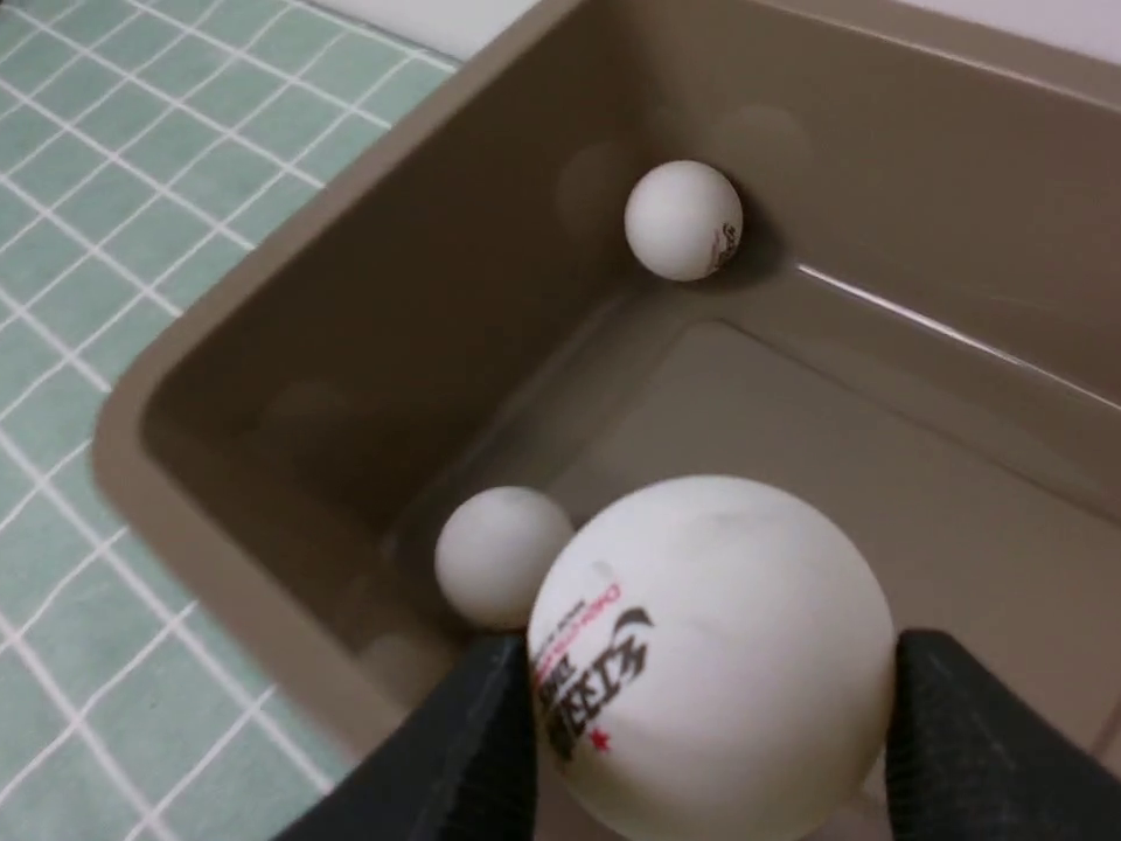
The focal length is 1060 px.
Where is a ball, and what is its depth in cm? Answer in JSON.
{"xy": [712, 632], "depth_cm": 9.8}
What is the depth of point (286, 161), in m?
0.505
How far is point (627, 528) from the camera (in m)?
0.106
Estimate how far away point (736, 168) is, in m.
0.370
